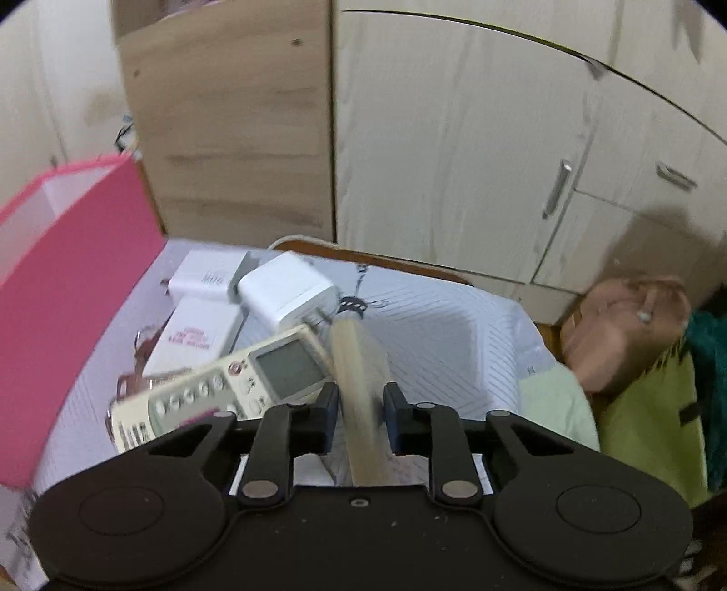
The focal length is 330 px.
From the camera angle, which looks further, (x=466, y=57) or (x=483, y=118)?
(x=483, y=118)

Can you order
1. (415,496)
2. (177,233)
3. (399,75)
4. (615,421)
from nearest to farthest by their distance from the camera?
(415,496) → (399,75) → (615,421) → (177,233)

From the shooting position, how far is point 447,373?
0.221 metres

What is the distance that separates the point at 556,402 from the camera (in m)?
0.512

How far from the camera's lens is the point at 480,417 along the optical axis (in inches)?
7.84

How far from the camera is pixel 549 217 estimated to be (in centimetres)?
48.7

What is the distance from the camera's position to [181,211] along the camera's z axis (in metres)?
0.693

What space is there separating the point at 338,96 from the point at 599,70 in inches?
15.27

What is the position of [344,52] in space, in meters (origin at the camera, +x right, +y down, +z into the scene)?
(-0.021, -0.357, 0.365)

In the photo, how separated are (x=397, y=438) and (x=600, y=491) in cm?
5.9

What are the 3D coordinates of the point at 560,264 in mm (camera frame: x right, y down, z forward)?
(375, -91, 549)

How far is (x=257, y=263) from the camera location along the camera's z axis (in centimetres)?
28.3

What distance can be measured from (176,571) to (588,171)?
59.3cm

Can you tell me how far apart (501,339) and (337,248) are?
462 mm

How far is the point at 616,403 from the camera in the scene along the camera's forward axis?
46.8 centimetres

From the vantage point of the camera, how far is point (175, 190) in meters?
0.649

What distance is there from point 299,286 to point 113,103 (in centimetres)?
130.5

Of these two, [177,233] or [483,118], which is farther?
[177,233]

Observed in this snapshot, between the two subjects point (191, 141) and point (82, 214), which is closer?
point (82, 214)

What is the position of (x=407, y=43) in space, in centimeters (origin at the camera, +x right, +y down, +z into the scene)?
(6.4, -35.5, 34.0)

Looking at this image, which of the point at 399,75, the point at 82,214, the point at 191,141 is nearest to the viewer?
the point at 82,214

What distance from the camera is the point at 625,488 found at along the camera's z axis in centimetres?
4.5

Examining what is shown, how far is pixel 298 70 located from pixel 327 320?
0.419m
